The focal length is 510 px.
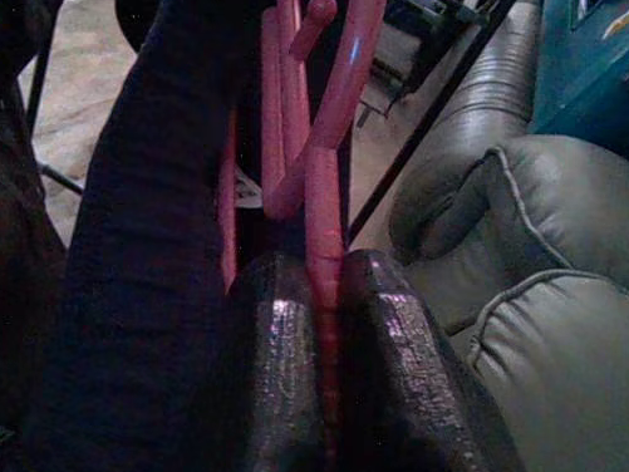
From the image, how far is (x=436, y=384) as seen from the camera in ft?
0.200

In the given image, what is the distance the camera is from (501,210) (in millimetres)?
489

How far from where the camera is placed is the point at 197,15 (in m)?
0.135

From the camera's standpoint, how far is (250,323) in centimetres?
6.8

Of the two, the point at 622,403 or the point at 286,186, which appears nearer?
the point at 286,186

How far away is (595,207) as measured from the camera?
1.478 feet

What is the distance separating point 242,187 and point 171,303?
0.146ft

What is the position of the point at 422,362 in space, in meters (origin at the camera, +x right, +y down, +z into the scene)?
(0.013, 0.015, 0.063)

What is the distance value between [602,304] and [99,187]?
1.203 feet

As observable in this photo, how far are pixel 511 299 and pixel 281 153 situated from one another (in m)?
0.321

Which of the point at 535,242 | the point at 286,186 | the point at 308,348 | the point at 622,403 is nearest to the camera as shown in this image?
the point at 308,348

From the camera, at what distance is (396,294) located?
7.3cm

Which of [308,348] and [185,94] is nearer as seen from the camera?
[308,348]

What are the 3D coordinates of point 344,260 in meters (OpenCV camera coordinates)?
(0.005, 0.004, 0.088)

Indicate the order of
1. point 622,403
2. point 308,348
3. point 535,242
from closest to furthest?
1. point 308,348
2. point 622,403
3. point 535,242

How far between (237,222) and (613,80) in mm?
529

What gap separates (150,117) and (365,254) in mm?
81

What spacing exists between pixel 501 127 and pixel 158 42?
637mm

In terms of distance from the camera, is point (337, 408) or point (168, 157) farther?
point (168, 157)

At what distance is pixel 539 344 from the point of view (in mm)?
353

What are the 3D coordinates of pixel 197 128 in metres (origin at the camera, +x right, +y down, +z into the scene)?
(-0.033, -0.030, 0.141)

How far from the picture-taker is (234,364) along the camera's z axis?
64 millimetres

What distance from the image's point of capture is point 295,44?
129 mm
